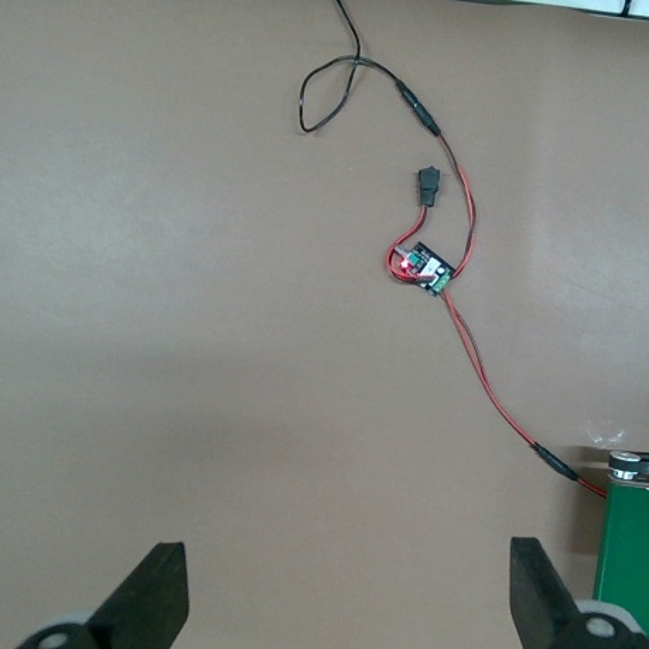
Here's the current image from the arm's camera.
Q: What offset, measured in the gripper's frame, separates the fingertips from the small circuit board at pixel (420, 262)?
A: The TCP reaches the small circuit board at pixel (420, 262) after a tool-frame translation of 4.5 cm to the right, 11.2 cm up and 40.7 cm forward.
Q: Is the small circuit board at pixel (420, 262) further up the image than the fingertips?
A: Yes.
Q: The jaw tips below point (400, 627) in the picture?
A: No.
